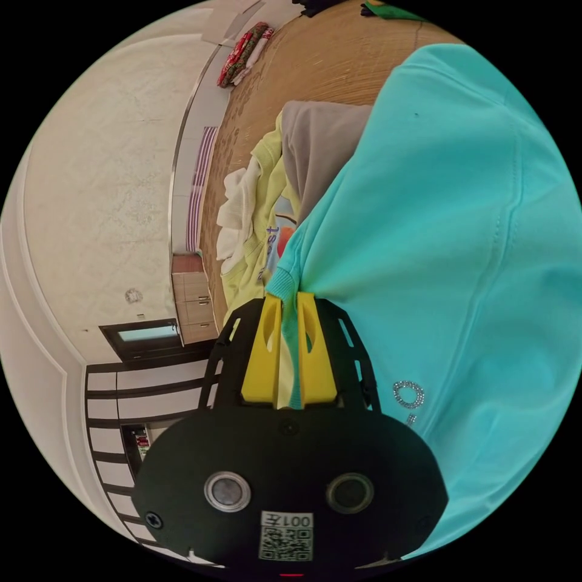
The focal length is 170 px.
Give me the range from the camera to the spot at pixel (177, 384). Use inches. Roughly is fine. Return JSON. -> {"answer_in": 89}
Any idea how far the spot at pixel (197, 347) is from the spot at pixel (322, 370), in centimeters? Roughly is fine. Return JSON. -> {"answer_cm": 345}
